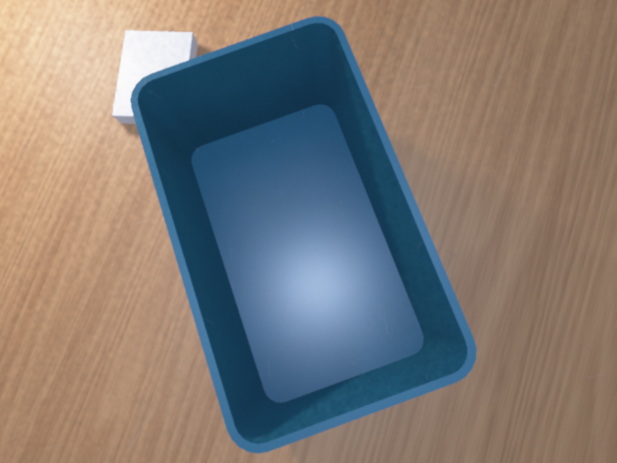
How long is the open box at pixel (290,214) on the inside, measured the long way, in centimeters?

35.0 centimetres

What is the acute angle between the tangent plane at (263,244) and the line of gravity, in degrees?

90°

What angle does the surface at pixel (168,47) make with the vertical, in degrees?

90°

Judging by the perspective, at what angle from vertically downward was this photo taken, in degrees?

11°

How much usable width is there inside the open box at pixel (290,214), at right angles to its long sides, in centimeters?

20.6 centimetres

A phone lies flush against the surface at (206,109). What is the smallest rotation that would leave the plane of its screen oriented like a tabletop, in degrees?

90°

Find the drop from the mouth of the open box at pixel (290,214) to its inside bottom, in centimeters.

17.3 centimetres

